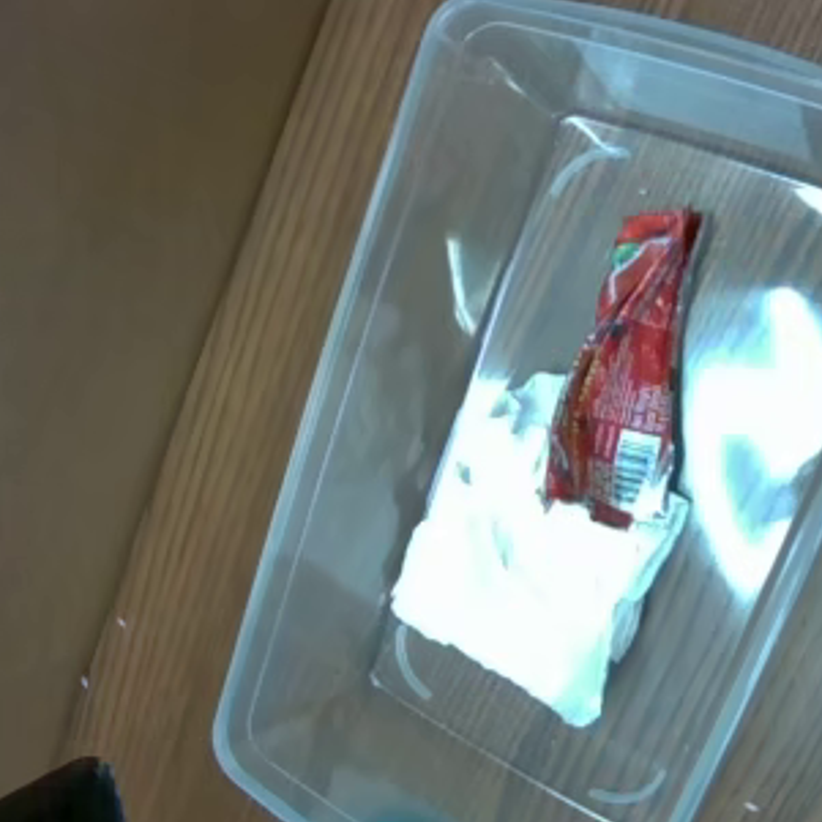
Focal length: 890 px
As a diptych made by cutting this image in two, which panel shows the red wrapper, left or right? right
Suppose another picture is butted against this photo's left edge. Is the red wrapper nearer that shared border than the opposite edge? no
